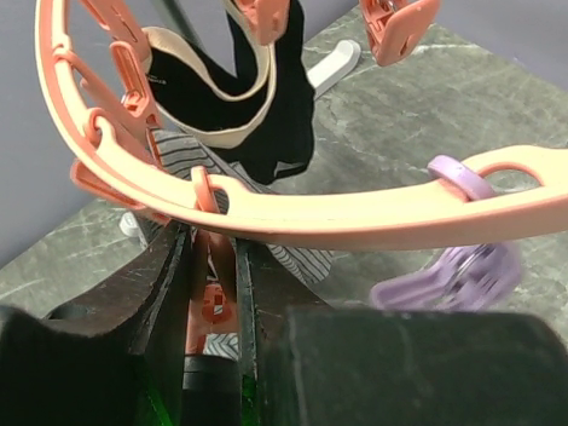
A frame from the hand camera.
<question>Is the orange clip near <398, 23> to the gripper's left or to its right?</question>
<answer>right</answer>
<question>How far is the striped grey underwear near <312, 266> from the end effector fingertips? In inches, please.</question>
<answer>13.8</answer>
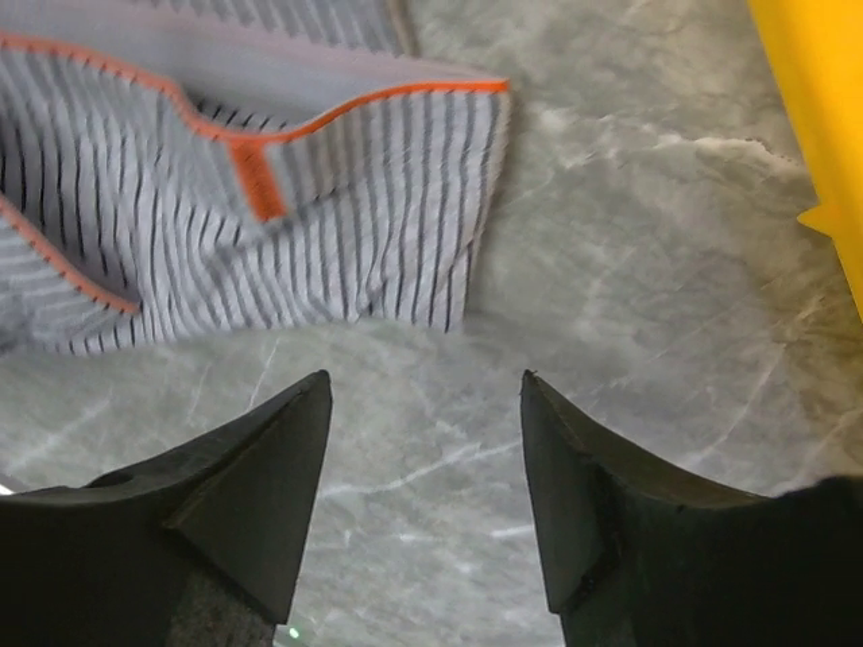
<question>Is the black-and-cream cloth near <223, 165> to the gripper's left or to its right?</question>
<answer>left</answer>
